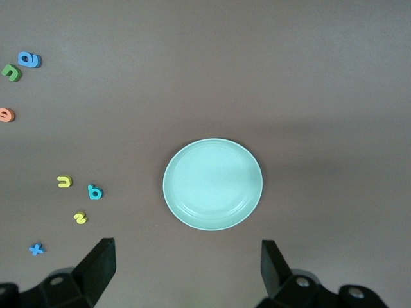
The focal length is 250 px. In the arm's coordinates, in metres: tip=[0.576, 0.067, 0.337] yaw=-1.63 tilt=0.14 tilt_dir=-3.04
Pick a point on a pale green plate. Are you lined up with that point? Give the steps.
Pale green plate: pixel (212, 184)
Going straight down, the gripper lands at: (196, 144)
Gap right in the image ≈ 0.033 m
Gap up in the image ≈ -0.090 m
Image right, in the arm's axes = (cos(yaw), sin(yaw)) = (cos(-1.63), sin(-1.63)) = (-0.059, -0.998)
Image up, in the arm's axes = (-sin(yaw), cos(yaw)) = (0.998, -0.059)
Move = gap right × image right + gap up × image up = 0.033 × (-0.059, -0.998) + (-0.090) × (0.998, -0.059) = (-0.092, -0.028) m
Target = tip + move = (0.576, 0.067) + (-0.092, -0.028) = (0.484, 0.039) m
Length of the move = √((-0.092)² + (-0.028)²) = 0.096 m
Lined up (within 0.02 m)? 0.096 ≥ 0.02, so no
